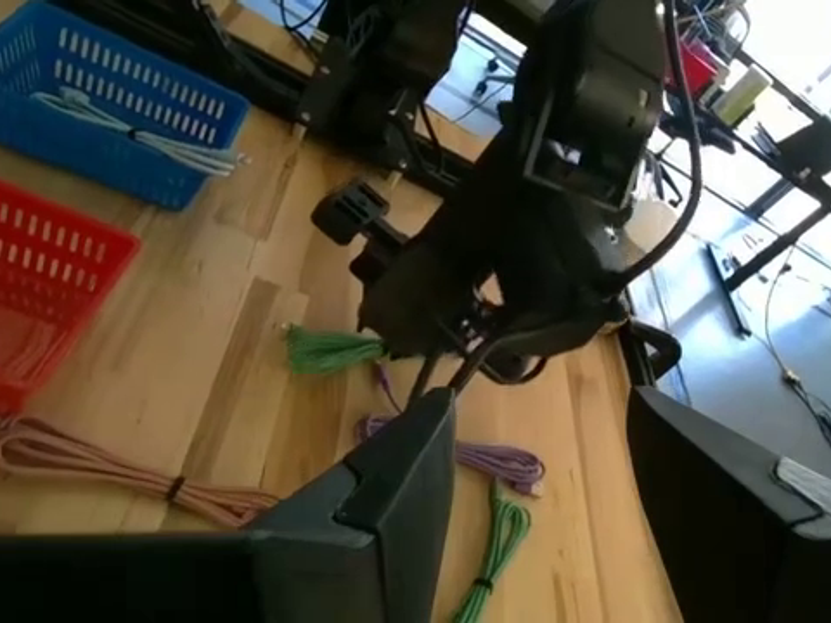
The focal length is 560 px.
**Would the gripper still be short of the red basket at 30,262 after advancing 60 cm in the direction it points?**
no

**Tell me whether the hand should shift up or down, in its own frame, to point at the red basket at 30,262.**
down

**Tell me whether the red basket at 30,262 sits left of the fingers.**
yes

